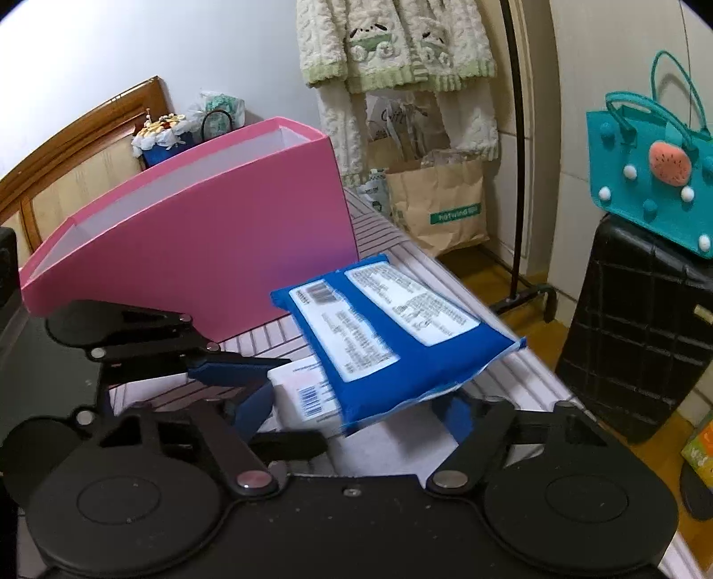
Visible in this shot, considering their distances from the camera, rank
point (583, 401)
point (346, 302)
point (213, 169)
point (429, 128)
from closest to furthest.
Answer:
point (346, 302)
point (213, 169)
point (583, 401)
point (429, 128)

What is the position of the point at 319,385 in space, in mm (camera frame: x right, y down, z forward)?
(-14, 35, 149)

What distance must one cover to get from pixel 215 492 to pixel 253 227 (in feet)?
0.511

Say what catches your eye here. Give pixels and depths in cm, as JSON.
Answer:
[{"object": "blue wipes pack", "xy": [392, 339], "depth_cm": 13.8}, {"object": "white tissue pack", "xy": [303, 392], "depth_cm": 14.8}, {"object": "pink box", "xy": [214, 241], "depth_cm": 17.7}]

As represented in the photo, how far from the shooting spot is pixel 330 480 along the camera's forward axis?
6.0 cm

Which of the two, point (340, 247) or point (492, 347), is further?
point (340, 247)

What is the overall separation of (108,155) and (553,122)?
160.7 cm

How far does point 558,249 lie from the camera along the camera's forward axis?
81.3 cm

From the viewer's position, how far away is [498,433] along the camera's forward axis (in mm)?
77

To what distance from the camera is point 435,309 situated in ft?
0.499

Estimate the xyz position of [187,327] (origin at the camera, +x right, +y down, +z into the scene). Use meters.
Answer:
(-0.090, 0.010, 0.167)

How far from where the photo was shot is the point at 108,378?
4.76 inches

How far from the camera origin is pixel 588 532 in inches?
1.37

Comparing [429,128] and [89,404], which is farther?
[429,128]

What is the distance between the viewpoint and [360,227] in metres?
0.301

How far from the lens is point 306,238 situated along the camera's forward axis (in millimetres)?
198

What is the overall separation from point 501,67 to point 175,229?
1057mm

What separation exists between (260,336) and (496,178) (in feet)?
3.661
